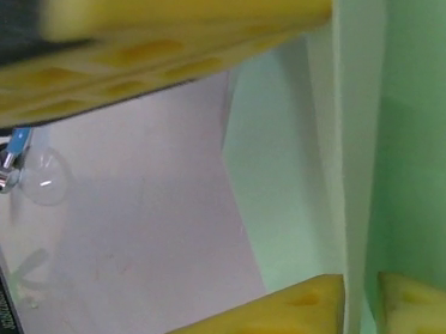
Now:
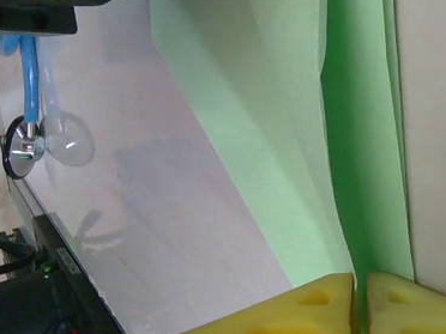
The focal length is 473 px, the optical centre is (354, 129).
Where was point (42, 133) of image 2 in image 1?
[20, 165]
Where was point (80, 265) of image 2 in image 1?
[17, 318]
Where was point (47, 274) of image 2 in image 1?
out of view
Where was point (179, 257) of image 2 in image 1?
out of view
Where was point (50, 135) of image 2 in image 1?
[28, 169]
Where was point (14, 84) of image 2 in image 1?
hidden
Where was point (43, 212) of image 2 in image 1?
out of view
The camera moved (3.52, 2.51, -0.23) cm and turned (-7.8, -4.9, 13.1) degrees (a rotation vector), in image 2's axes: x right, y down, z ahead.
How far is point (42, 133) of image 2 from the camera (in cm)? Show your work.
In image 1: (20, 165)
Lens distortion: too large to triangulate
Depth ≈ 34.1 cm
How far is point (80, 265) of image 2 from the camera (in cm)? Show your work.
In image 1: (17, 318)
Lens distortion: too large to triangulate
Depth ≈ 33.1 cm
